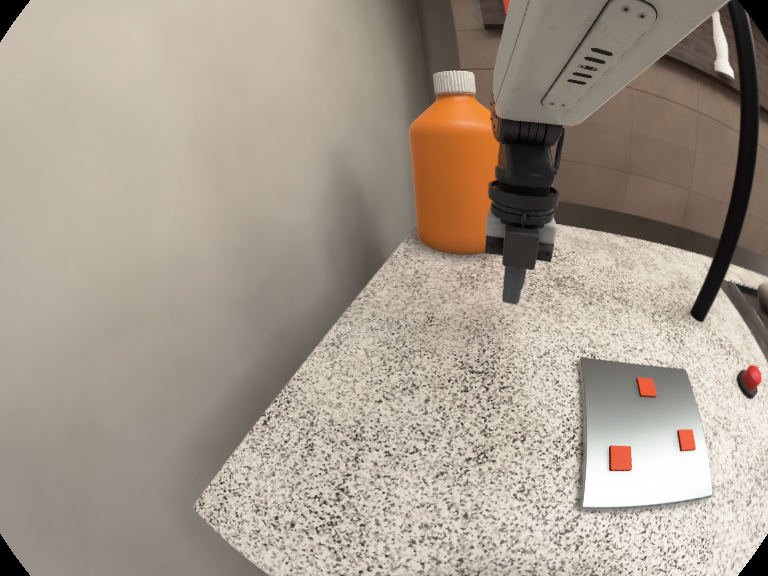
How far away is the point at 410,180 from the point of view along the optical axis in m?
1.09

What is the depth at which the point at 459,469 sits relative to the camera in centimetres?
19.7

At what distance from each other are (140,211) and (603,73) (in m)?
0.45

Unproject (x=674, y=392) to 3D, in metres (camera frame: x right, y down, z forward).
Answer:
(0.342, 0.123, 0.175)

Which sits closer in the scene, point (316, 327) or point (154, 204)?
point (154, 204)

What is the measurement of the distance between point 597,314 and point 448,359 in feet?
0.80

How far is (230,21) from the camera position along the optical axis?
249 mm

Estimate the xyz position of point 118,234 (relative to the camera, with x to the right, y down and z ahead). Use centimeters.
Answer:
(-32.5, -6.6, 22.0)

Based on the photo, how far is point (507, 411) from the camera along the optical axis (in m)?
0.24

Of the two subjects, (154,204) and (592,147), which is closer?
(154,204)

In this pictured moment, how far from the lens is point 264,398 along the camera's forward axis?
1.641 feet

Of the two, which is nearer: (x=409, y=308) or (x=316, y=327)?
(x=409, y=308)

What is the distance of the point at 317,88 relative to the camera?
0.49m

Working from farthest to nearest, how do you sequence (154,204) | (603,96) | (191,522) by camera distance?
(191,522) > (154,204) > (603,96)

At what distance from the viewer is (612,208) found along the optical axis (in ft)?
2.33

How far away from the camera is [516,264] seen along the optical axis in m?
0.23

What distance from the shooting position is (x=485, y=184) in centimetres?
42.1

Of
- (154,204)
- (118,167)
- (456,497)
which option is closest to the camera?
(456,497)

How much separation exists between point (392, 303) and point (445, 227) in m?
0.18

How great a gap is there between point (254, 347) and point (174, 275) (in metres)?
0.21

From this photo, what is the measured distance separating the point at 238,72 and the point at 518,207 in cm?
47.0

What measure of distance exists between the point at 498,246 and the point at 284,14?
0.61m

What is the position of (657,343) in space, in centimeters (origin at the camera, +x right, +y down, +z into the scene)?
(38.7, 7.9, 24.5)
